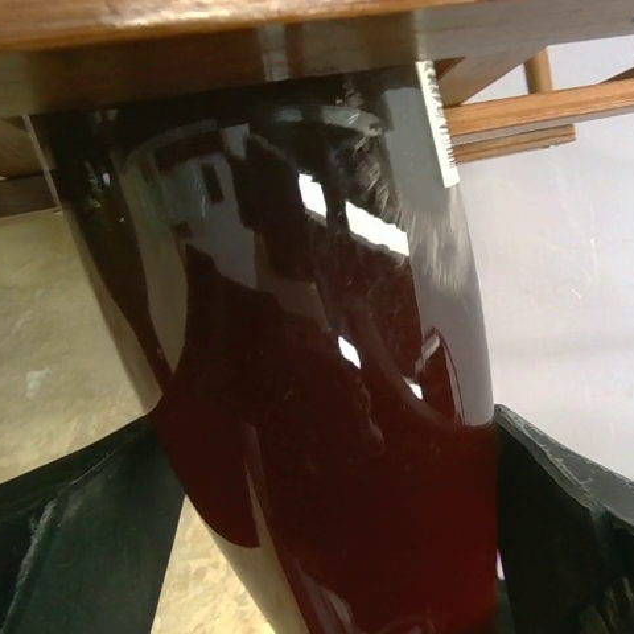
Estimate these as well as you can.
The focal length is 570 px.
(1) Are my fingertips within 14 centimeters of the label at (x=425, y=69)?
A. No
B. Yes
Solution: B. Yes
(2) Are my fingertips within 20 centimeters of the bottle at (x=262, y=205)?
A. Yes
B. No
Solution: A. Yes
